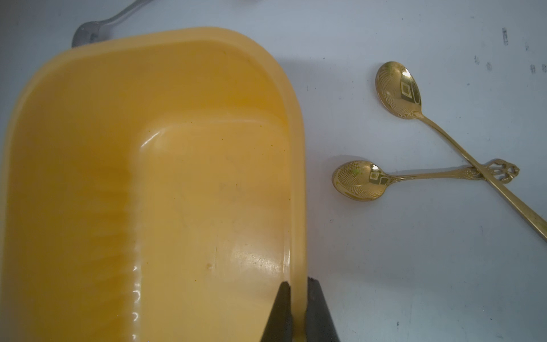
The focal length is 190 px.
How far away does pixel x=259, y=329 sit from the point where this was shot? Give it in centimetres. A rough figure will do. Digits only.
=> 15
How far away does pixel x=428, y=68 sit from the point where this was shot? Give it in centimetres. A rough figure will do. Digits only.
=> 20
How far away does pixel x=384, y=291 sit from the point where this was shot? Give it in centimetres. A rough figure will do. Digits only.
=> 16
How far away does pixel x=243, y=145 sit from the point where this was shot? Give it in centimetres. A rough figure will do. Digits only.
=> 15
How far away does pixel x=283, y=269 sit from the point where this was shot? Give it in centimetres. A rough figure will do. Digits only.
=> 15
